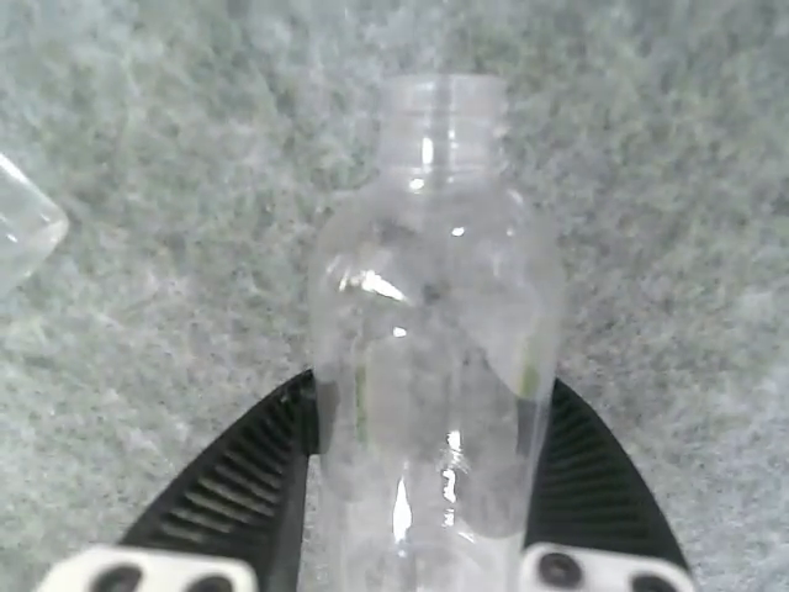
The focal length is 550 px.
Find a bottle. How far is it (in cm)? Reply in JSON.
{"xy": [438, 285], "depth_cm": 10.8}
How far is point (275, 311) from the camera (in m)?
0.120
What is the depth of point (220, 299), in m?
0.119
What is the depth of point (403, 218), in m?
0.103
